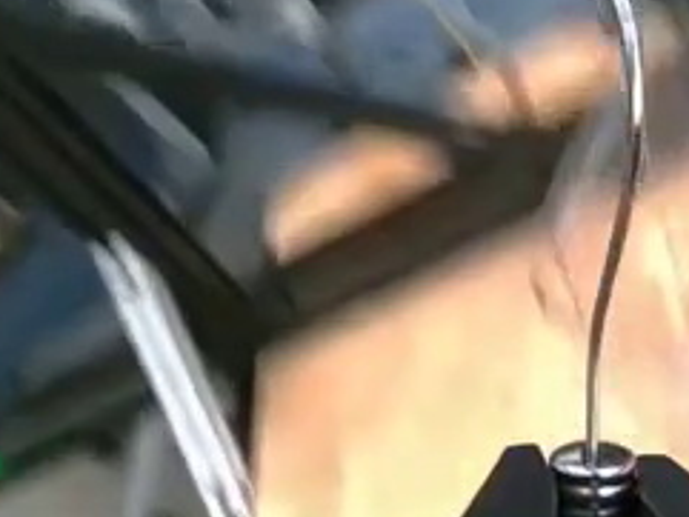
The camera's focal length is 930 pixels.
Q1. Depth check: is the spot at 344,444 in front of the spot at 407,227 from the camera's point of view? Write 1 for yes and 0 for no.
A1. 1

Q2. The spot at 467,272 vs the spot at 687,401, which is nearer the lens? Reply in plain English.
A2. In the comparison between the spot at 467,272 and the spot at 687,401, the closer to the camera is the spot at 687,401.

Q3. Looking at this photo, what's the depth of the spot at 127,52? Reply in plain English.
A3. Relative to the camera, the spot at 127,52 sits at a depth of 0.442 m.

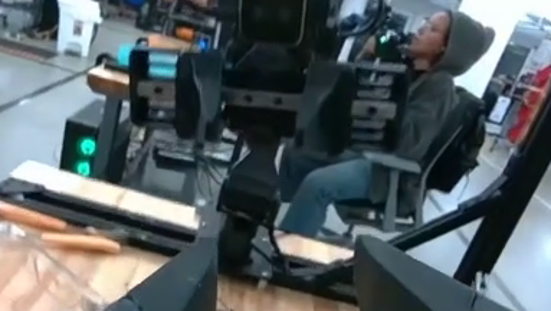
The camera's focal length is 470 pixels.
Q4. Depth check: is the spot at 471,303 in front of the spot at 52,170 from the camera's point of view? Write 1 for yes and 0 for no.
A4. 1

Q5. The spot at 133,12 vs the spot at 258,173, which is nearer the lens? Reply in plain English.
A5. In the comparison between the spot at 133,12 and the spot at 258,173, the closer to the camera is the spot at 258,173.

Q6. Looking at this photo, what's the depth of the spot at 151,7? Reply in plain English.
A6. Relative to the camera, the spot at 151,7 sits at a depth of 5.219 m.

